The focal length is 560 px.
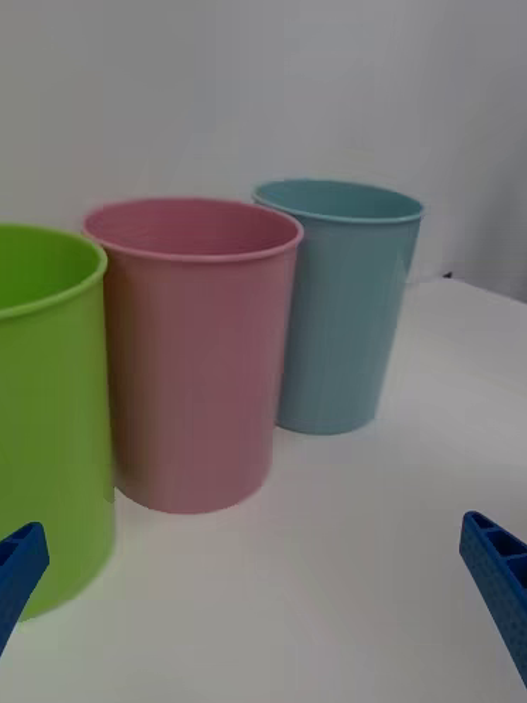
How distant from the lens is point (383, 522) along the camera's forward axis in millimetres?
462

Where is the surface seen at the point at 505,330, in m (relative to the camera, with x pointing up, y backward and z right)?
(0.031, -0.827, 0.359)

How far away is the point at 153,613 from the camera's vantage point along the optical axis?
1.220ft

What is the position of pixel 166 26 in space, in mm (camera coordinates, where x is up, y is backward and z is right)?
(286, -498, -86)

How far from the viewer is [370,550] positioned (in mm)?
434

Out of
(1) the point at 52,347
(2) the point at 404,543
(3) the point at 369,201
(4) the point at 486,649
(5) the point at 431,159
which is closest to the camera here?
(1) the point at 52,347

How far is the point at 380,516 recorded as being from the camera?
1.537 ft

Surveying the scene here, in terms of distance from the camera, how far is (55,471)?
0.324 meters

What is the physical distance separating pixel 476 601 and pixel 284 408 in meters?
0.247

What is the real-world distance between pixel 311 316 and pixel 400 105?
1.337 feet

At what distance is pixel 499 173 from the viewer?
39.76 inches

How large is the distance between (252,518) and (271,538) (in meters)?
0.026

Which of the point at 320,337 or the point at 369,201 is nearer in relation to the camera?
the point at 320,337

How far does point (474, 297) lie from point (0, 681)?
848 millimetres

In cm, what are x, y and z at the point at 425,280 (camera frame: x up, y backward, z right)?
(12.4, -98.8, 28.7)

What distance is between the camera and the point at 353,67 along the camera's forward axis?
0.665 metres

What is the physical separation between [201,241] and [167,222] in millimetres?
34

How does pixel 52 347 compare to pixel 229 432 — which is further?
pixel 229 432

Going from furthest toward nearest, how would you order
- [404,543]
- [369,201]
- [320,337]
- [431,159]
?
1. [431,159]
2. [369,201]
3. [320,337]
4. [404,543]

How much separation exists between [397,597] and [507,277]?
1009mm

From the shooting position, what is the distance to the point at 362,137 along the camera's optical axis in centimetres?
72.3

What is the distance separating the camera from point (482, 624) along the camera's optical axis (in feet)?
1.241

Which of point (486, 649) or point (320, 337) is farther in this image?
point (320, 337)
